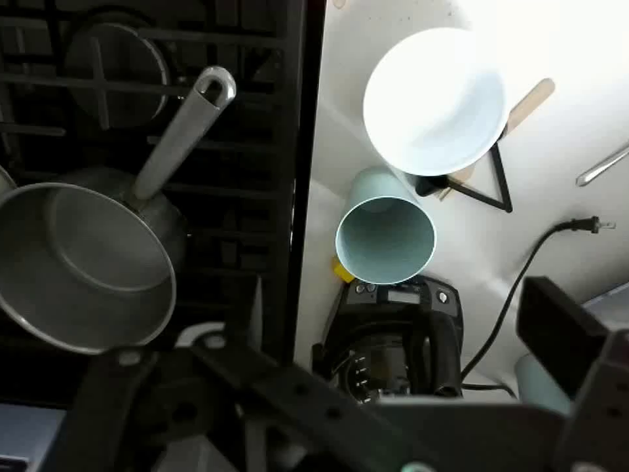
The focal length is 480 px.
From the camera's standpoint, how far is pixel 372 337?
0.55 metres

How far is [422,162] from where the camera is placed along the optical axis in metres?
0.50

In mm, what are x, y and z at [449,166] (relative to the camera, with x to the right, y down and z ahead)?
(138, -71, 495)

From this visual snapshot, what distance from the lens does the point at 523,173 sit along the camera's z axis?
1.748 feet

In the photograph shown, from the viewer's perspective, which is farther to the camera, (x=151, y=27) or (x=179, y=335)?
(x=179, y=335)

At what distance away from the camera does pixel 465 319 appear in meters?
0.62

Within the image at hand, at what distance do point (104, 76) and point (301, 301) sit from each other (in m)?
0.34

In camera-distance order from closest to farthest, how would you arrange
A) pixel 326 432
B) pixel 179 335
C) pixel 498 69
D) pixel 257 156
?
pixel 326 432, pixel 498 69, pixel 257 156, pixel 179 335

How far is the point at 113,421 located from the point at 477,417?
0.07 meters

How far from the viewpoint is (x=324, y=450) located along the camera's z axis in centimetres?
7.7

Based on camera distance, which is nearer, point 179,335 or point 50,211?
point 50,211

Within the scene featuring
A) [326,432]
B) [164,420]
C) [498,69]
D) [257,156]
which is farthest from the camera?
[257,156]

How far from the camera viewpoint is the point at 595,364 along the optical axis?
101mm

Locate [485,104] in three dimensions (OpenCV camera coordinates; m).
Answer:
(0.168, -0.129, 0.477)

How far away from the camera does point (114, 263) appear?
0.56 meters

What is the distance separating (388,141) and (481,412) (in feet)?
1.40

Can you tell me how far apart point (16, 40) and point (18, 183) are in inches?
5.86

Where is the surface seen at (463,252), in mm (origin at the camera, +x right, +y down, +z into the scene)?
(178, 20, 581)

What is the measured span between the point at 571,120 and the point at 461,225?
0.15 meters

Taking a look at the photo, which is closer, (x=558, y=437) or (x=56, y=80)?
(x=558, y=437)

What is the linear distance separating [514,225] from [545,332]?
45.0cm

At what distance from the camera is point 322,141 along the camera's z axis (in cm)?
52.2

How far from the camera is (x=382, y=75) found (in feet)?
1.53
